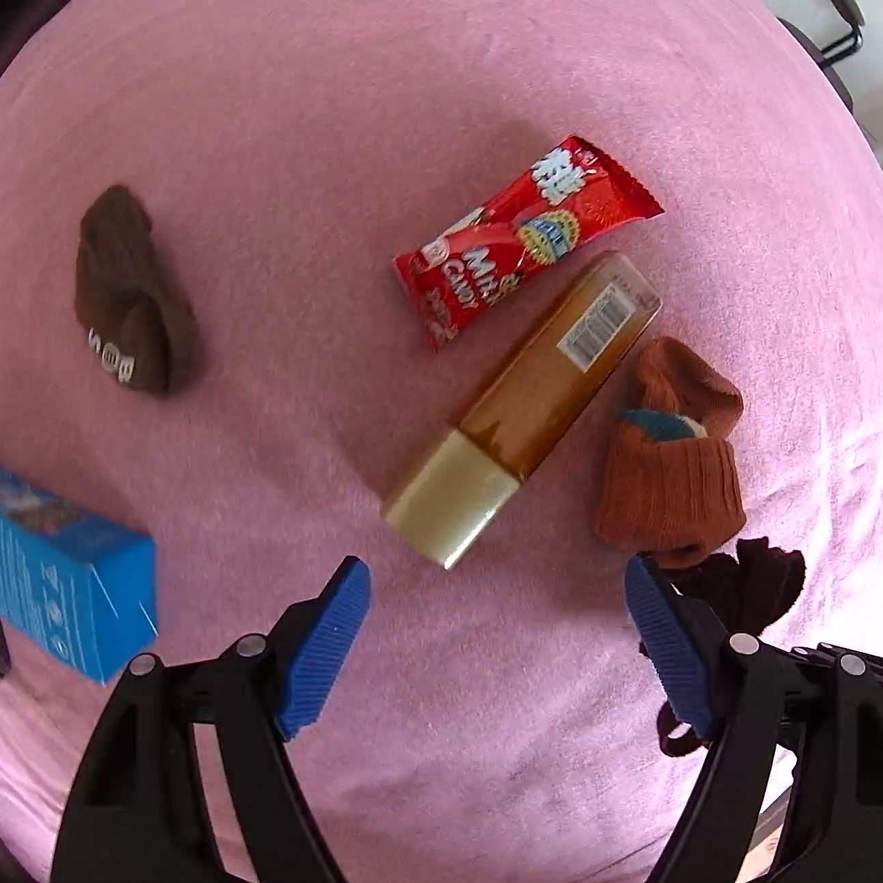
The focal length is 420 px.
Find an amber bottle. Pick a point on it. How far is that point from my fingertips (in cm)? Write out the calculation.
Where the fingertips would meet: pixel (496, 562), depth ~ 13.1 cm
Amber bottle: pixel (528, 399), depth ~ 12.2 cm
Ahead = object depth - fingertip depth = 12.2 - 13.1 = -0.9 cm
Right of the fingertips ~ 0.9 cm
Down from the fingertips ~ -5.1 cm
Straight-line distance = sqrt(ahead**2 + right**2 + down**2) = sqrt((-0.9)**2 + 0.9**2 + (-5.1)**2) = 5.3 cm
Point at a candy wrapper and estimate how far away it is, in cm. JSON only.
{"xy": [521, 238], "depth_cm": 12.3}
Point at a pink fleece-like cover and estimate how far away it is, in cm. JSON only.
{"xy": [428, 100], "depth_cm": 12.9}
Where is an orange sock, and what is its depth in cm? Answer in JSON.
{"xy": [672, 461], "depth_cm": 11.7}
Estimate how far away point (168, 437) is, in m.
0.116
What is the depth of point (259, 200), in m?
0.118
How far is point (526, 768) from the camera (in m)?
0.158
